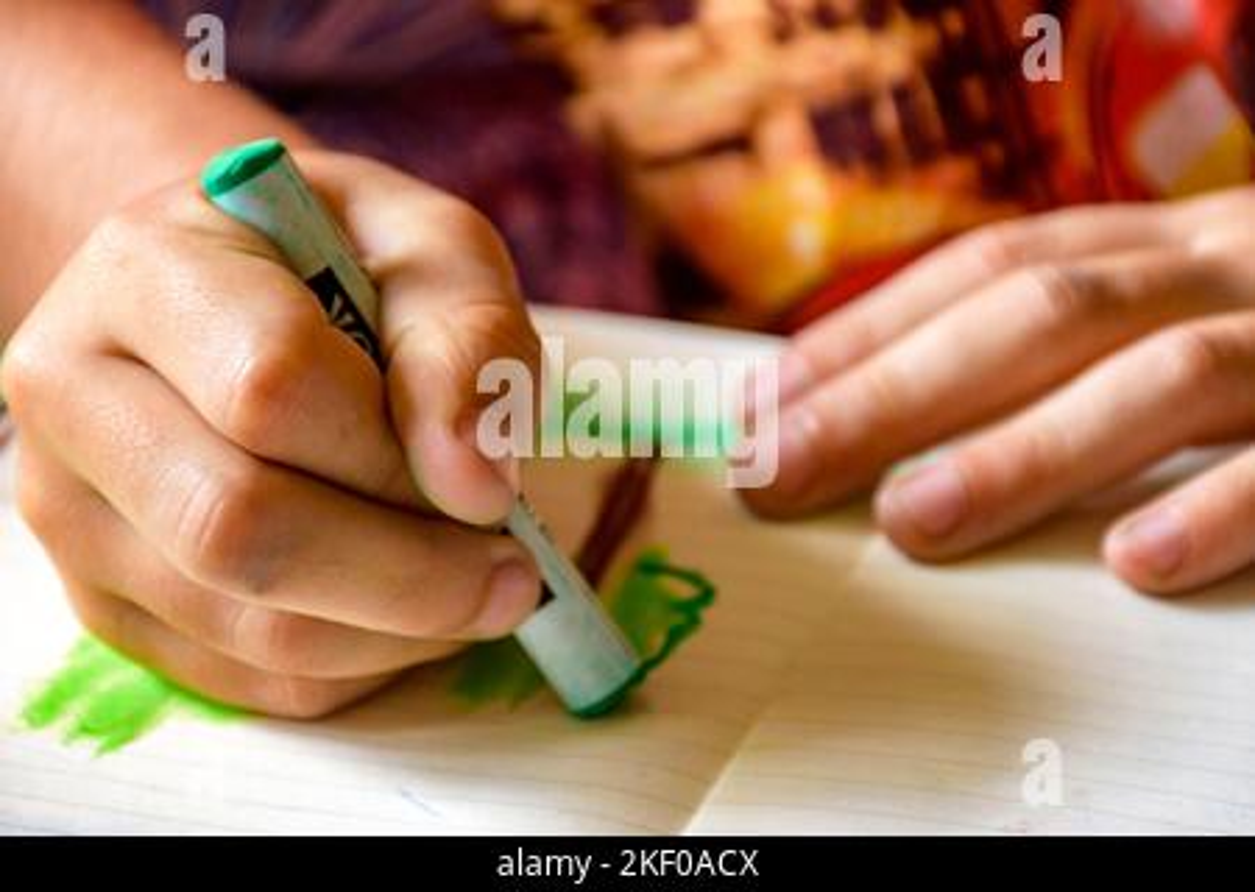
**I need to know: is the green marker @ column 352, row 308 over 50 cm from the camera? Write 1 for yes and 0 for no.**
0

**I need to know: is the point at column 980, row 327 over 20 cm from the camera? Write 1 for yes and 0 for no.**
1

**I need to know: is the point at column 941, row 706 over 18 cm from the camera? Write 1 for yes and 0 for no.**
1

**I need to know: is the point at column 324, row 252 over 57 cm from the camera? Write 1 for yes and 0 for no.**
0

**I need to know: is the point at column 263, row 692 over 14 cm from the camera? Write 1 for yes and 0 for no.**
1

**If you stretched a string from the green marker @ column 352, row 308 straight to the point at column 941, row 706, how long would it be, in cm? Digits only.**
7.8

